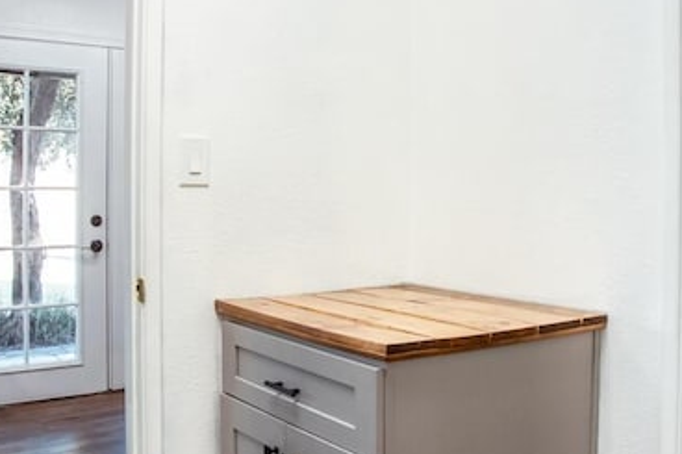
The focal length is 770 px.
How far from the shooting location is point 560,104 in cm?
185

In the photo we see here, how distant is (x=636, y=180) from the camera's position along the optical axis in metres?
1.66

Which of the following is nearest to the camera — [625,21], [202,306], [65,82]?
[625,21]

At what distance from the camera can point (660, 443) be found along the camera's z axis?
1.62m

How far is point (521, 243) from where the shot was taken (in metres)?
1.97

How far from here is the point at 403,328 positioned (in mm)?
1560

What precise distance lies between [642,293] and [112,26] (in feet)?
12.1

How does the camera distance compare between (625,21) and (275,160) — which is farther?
(275,160)

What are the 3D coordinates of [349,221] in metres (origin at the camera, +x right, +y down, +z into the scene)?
(0.03, -0.02, 2.22)

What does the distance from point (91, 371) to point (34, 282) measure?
60cm

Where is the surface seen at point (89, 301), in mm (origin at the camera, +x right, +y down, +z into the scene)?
(-1409, 415, 4564)

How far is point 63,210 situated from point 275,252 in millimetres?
2760

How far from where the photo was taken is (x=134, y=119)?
1.92 metres

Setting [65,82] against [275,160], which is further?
[65,82]

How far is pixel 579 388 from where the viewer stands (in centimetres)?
170

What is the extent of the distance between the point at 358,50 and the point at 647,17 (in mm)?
855

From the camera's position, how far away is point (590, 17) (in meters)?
1.76

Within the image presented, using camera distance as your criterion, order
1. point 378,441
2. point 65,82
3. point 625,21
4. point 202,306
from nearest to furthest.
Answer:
point 378,441
point 625,21
point 202,306
point 65,82

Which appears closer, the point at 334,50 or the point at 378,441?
the point at 378,441

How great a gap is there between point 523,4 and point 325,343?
40.5 inches

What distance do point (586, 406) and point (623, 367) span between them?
122mm

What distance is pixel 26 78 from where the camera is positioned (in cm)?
435

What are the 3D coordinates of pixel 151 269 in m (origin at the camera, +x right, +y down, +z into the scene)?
(-0.45, 0.10, 1.91)
